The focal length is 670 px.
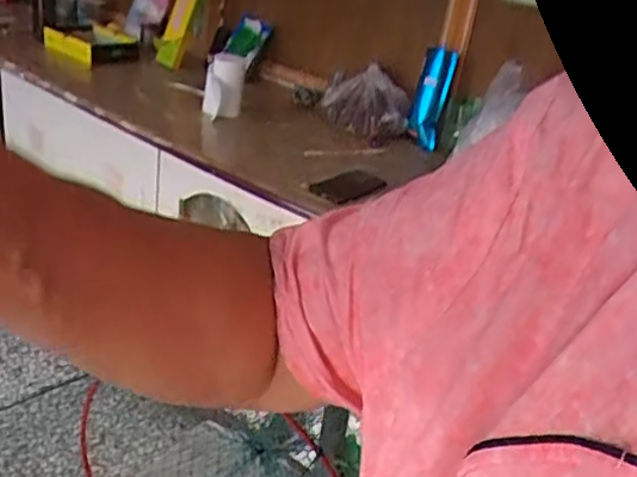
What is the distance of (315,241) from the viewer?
306 mm

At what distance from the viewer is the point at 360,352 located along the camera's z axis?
0.29m

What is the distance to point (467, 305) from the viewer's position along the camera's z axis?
0.27m

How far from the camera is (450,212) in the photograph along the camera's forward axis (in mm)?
265

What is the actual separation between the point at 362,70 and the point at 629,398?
1.51m

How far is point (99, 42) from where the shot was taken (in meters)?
2.00

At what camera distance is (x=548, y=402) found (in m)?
0.23

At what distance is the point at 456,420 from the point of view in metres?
0.26

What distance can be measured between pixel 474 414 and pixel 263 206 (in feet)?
3.62

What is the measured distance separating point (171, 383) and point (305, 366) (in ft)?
0.22

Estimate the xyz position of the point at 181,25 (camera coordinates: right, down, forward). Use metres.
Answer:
(-0.382, -0.596, 1.883)

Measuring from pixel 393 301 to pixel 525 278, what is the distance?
0.06 meters

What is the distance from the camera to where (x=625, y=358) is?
0.21 meters

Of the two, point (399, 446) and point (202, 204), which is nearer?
point (399, 446)

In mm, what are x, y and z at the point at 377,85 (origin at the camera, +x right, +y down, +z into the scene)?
(137, -355, 1559)

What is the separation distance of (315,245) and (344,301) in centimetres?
3.1

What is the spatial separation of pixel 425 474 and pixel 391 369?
0.04 metres

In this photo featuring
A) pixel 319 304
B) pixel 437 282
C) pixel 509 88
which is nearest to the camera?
pixel 437 282

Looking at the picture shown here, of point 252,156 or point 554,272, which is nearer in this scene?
point 554,272

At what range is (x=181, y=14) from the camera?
5.978 feet

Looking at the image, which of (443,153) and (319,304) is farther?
(443,153)

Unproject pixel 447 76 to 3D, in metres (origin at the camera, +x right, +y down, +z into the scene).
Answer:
(0.288, -0.360, 1.499)

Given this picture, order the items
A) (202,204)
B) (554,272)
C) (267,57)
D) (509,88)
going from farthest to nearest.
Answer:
(267,57), (202,204), (509,88), (554,272)
